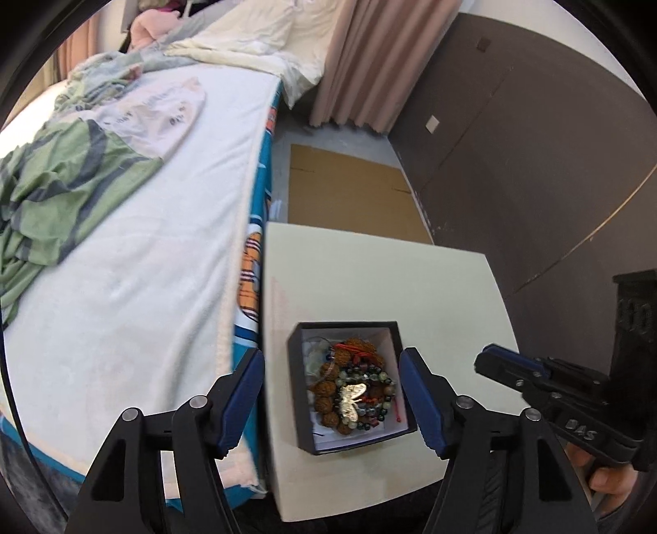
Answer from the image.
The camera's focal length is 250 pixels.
Do you think the black jewelry box at pixel <296, 390> or the spot at <380, 261> is closer to the camera?
[A] the black jewelry box at pixel <296, 390>
[B] the spot at <380, 261>

A

Determine whether the white blanket at pixel <144, 254> is positioned at a distance of less than 0.19 m from the camera.
[A] No
[B] Yes

A

Could you estimate how far the spot at <423, 262> is from the camera?
[A] 0.70 m
[B] 0.40 m

B

Need to know the nearer one: the cream table at pixel <377, 279> or the spot at <370, 324>.
[A] the spot at <370, 324>
[B] the cream table at pixel <377, 279>

A

